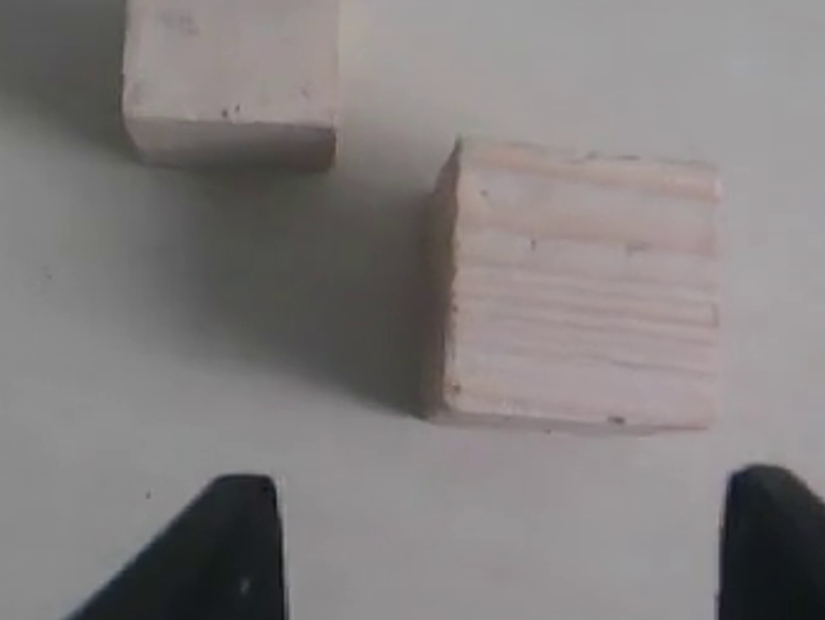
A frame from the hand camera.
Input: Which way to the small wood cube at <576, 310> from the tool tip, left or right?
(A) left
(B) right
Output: B
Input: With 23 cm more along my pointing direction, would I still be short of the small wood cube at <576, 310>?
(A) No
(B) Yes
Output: A
